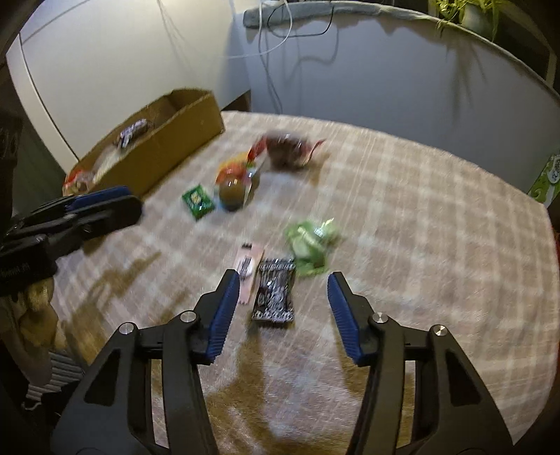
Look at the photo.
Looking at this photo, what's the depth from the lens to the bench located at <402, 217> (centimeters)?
17.4cm.
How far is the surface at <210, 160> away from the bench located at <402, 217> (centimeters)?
22.8cm.
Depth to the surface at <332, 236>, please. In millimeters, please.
174mm.
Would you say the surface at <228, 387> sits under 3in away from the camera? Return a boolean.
False
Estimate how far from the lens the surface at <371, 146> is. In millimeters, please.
232mm.
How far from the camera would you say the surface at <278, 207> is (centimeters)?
20.0cm.
